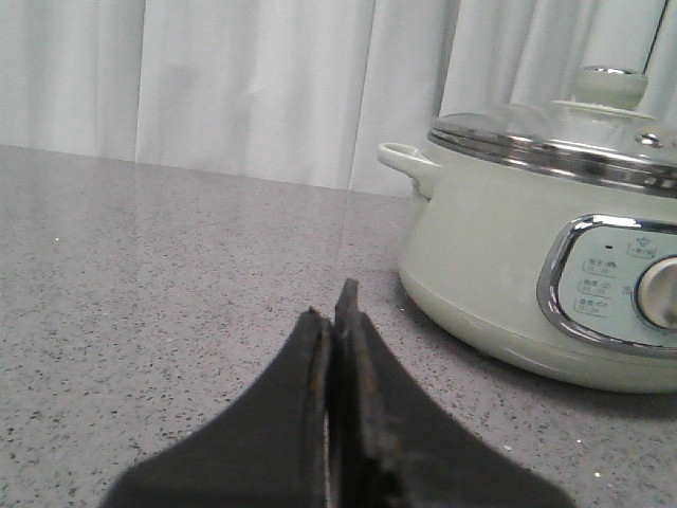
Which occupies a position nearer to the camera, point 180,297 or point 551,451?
point 551,451

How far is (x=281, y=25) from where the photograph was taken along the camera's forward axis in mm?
715

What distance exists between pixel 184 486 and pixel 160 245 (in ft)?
1.423

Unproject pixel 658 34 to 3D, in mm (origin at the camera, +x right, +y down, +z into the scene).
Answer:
(454, -279, 743)

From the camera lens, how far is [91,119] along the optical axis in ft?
2.401

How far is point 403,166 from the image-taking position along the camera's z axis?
13.88 inches

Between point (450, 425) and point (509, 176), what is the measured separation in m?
0.250

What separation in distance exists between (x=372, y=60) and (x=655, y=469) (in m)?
0.596

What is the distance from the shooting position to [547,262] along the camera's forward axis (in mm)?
290

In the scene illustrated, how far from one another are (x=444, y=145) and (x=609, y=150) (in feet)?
0.330

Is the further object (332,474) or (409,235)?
(409,235)

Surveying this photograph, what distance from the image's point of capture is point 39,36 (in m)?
0.692

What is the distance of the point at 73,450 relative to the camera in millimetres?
223

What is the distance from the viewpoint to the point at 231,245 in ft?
1.602

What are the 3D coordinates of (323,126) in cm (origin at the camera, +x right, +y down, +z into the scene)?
(-2.4, -15.2, 75.8)

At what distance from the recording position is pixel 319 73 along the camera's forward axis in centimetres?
73.4

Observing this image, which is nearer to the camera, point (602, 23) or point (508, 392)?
point (508, 392)

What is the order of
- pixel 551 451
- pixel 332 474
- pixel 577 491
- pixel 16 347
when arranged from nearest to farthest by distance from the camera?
pixel 332 474, pixel 577 491, pixel 551 451, pixel 16 347

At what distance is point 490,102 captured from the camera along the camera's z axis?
76.3cm

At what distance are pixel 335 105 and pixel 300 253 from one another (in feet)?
1.074

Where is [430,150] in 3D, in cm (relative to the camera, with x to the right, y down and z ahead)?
(6.4, -5.6, 36.5)

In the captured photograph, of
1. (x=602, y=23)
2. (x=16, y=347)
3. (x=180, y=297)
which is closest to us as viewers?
(x=16, y=347)
